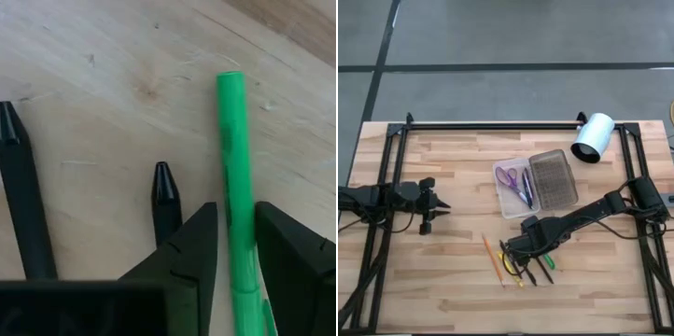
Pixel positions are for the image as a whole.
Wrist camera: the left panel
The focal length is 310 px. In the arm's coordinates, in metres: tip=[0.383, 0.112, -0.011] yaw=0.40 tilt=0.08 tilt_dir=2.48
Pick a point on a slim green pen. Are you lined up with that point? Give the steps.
Slim green pen: pixel (232, 150)
Where the gripper would land: (240, 219)
Gap right in the image ~ -0.003 m
Gap up in the image ~ 0.026 m
Image right, in the arm's axes = (cos(yaw), sin(yaw)) = (cos(0.40), sin(0.40)) = (0.921, 0.389)
Image up, in the arm's axes = (-sin(yaw), cos(yaw)) = (-0.389, 0.921)
Move = gap right * image right + gap up * image up = -0.003 * (0.921, 0.389) + 0.026 * (-0.389, 0.921) = (-0.013, 0.023) m
Goal = tip + move = (0.383, 0.112) + (-0.013, 0.023) = (0.370, 0.135) m
Length of the move = sqrt((-0.013)**2 + 0.023**2) = 0.026 m
Lined up (within 0.02 m)? 0.026 >= 0.02, so no
